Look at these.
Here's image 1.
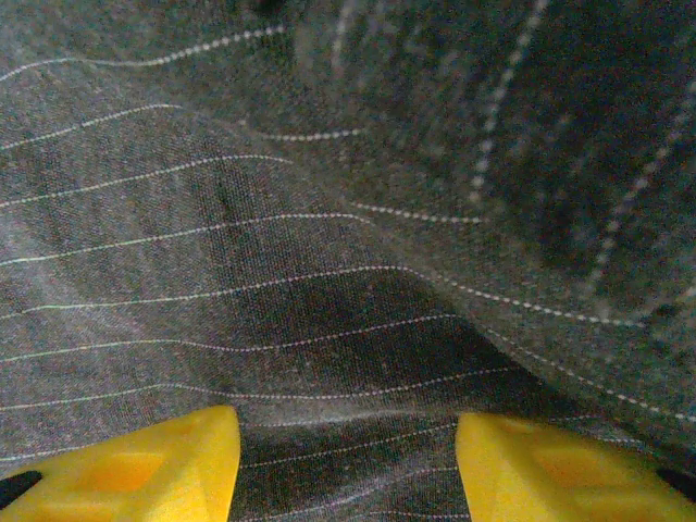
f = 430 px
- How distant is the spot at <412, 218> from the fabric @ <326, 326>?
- 0.036 metres.
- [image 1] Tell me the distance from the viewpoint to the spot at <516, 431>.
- 0.077 metres.
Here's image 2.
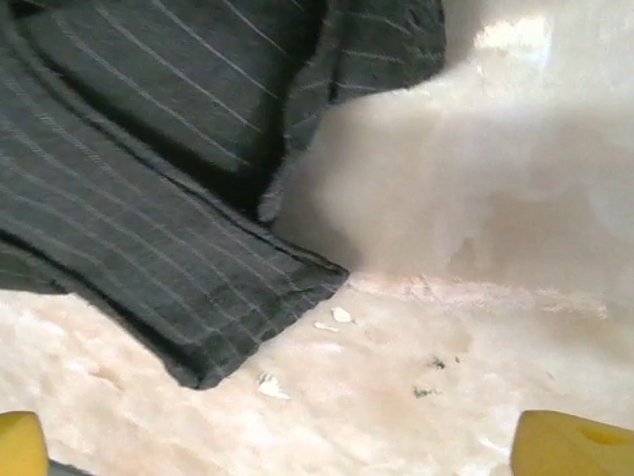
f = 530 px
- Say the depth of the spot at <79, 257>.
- 0.199 metres.
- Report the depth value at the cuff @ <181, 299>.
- 0.211 metres.
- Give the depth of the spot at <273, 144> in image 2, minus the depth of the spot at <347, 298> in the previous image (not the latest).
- 0.085 metres.
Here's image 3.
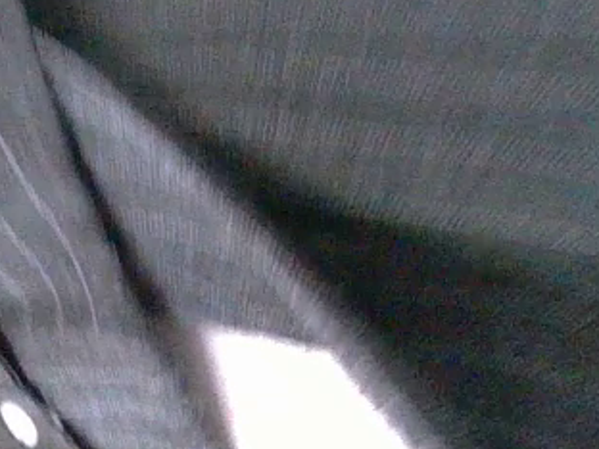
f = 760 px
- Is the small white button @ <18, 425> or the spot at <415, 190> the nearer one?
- The spot at <415, 190>.
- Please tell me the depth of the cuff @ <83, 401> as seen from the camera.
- 0.184 metres.
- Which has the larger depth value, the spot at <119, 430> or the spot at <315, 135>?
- The spot at <119, 430>.
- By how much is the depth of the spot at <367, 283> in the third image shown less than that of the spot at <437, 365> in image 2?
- 0.057 metres.
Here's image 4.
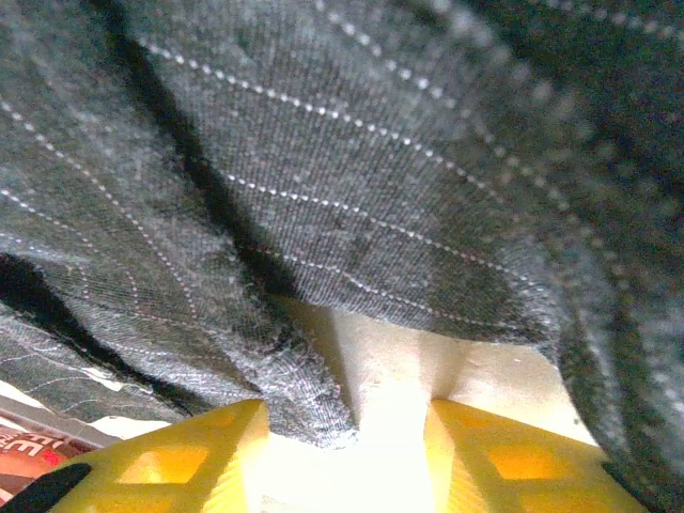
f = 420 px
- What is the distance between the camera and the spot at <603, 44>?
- 0.037 metres.
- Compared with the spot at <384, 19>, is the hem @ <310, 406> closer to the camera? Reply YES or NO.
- NO.
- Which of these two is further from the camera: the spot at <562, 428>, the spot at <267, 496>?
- The spot at <267, 496>.
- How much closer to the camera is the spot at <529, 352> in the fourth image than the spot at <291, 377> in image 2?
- 0.166 metres.
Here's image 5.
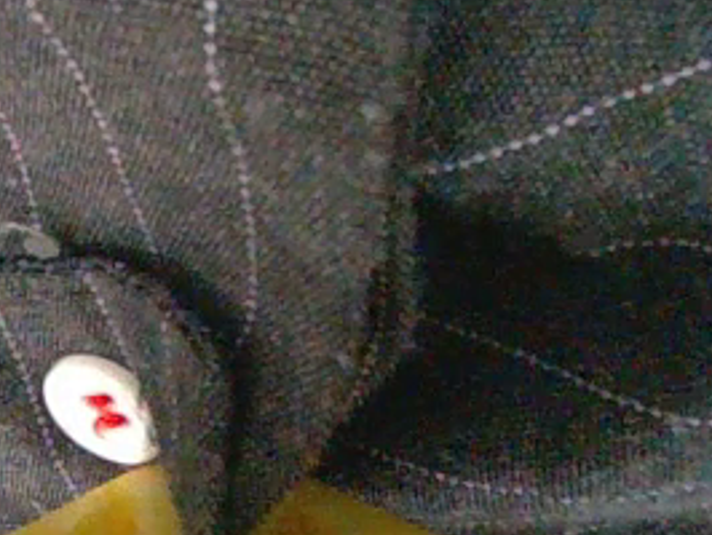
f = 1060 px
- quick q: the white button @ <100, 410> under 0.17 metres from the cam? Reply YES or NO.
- YES.
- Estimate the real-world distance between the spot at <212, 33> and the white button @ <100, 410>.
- 0.040 metres.
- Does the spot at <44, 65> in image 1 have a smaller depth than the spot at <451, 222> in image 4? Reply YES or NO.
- NO.
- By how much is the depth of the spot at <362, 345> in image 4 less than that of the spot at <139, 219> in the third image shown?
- 0.076 metres.
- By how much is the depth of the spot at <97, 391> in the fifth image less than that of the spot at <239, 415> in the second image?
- 0.171 metres.
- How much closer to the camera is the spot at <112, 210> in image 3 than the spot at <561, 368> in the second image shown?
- 0.028 metres.
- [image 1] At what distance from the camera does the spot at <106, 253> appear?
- 0.094 metres.
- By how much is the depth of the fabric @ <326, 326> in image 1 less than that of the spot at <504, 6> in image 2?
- 0.065 metres.
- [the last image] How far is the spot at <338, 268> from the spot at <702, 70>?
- 0.032 metres.
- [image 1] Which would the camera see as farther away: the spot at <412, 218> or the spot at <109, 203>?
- The spot at <109, 203>.
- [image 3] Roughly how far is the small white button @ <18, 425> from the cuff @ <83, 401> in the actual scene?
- 0.030 metres.
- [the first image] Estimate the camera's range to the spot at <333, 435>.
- 0.099 metres.
